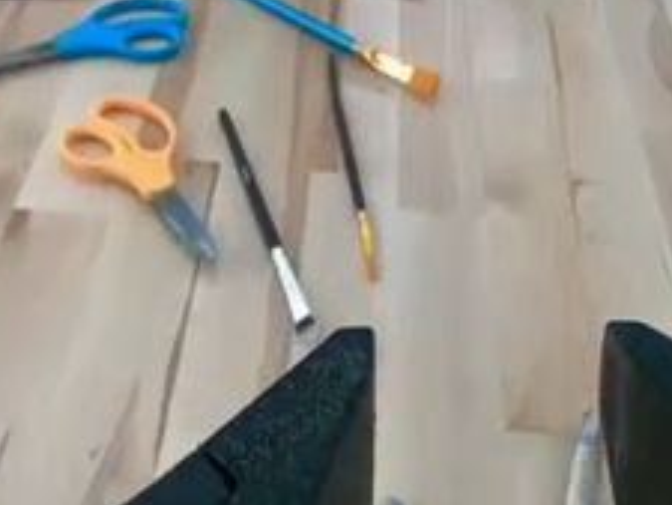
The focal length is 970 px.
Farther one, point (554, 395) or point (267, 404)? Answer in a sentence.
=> Point (554, 395) is further away.
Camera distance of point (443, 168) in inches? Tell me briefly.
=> About 19.2 in.
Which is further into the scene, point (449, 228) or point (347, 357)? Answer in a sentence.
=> Point (449, 228) lies farther out.
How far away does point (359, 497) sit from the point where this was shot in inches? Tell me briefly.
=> Roughly 3.6 in from the viewpoint.
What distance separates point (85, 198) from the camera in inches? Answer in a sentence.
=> Its depth is about 17.8 in.
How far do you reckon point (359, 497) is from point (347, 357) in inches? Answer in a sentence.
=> They're about 0.5 in apart.
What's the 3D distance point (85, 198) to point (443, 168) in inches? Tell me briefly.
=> About 6.9 in apart.
